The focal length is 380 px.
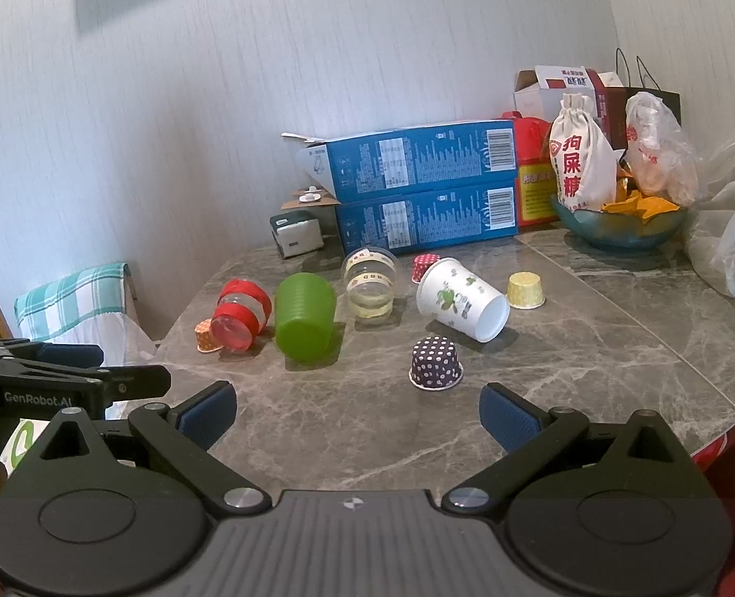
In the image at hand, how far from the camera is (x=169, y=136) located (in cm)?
71.6

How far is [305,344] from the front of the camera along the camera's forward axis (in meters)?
0.373

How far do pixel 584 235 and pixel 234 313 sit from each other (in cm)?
47.8

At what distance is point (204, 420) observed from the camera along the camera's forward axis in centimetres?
10.0

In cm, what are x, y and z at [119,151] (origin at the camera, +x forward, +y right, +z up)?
(70.9, -57.5, 34.1)

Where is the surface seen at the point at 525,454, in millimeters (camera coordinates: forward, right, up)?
(66, 31, -31)

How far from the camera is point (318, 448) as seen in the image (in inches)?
10.91

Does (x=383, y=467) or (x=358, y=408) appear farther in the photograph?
(x=358, y=408)

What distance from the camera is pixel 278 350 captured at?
1.375 ft

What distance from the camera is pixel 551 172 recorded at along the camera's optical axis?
59.9cm

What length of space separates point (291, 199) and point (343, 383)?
56.6 cm

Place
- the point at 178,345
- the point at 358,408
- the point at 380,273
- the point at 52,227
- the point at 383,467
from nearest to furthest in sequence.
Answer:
the point at 383,467 → the point at 358,408 → the point at 380,273 → the point at 178,345 → the point at 52,227

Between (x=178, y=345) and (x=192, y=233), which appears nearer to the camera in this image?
(x=178, y=345)

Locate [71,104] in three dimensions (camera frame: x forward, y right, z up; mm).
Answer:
(635, -719, 474)

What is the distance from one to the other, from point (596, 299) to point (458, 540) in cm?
42.2

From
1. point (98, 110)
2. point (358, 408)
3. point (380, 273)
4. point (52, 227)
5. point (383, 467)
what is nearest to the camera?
point (383, 467)

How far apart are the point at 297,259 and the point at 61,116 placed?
0.734 m

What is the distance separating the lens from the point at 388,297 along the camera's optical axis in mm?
428

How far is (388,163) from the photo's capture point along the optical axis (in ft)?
1.808

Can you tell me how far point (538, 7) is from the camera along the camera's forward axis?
65.5cm

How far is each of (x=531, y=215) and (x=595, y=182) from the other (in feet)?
0.564

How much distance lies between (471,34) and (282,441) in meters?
0.860
